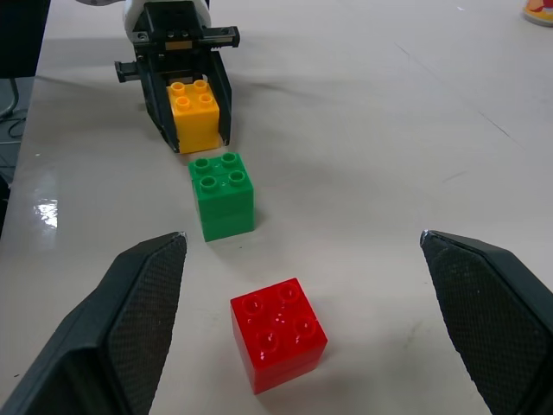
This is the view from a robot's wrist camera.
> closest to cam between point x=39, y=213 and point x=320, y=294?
Point x=320, y=294.
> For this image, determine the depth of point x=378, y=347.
15.2 centimeters.
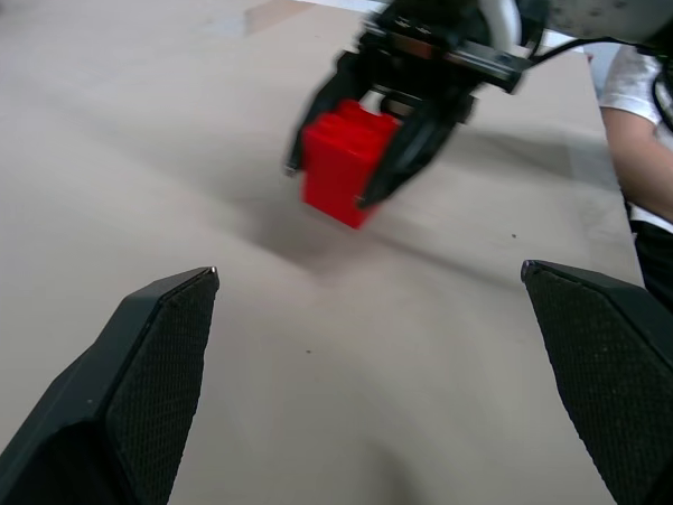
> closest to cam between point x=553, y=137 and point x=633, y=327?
Point x=633, y=327.
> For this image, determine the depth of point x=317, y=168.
19.0 centimeters.
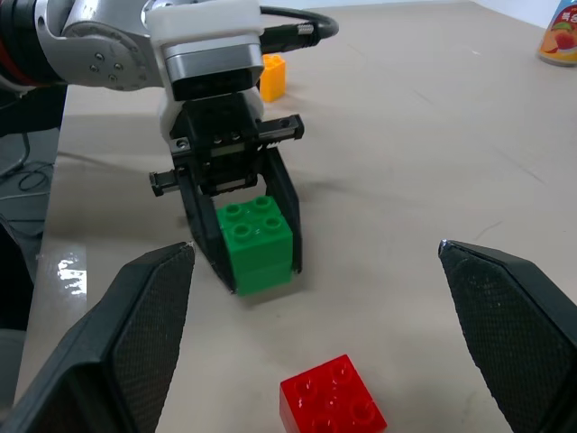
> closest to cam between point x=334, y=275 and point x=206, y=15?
Point x=206, y=15.
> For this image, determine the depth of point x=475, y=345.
8.5 centimeters.
